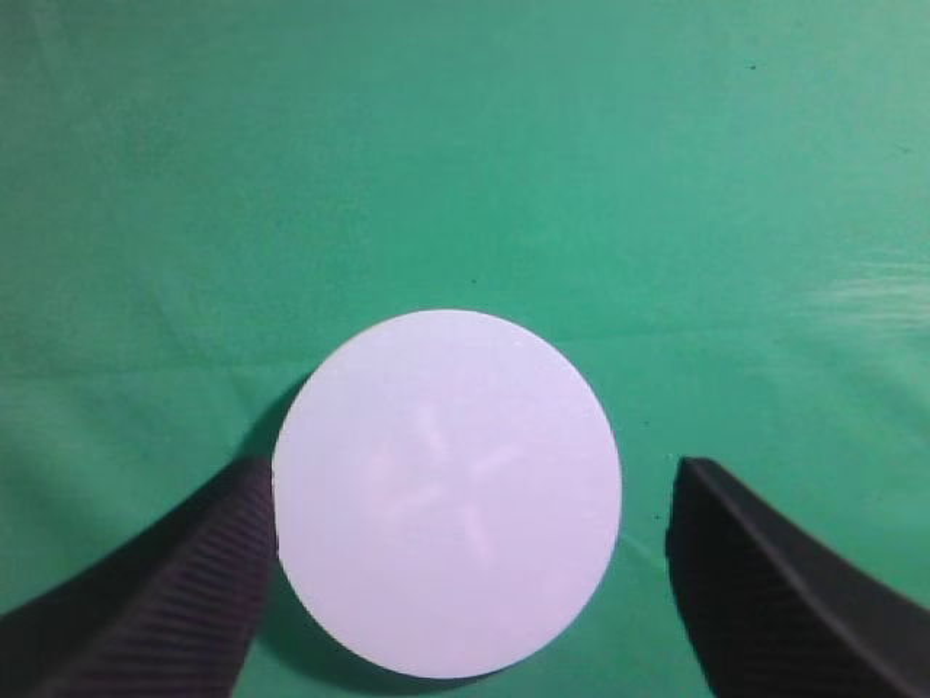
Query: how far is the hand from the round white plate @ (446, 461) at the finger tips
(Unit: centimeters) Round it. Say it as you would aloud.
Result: Twelve centimetres
